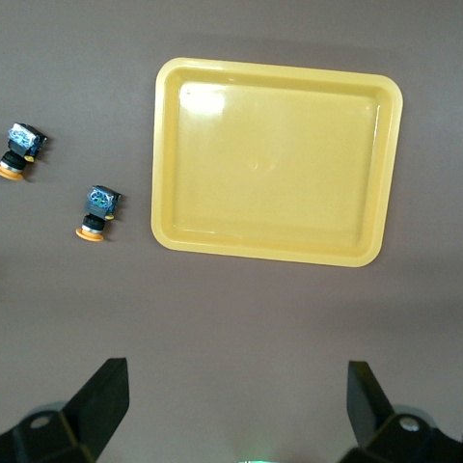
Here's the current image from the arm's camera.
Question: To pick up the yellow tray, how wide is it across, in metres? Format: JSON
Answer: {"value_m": 0.332}

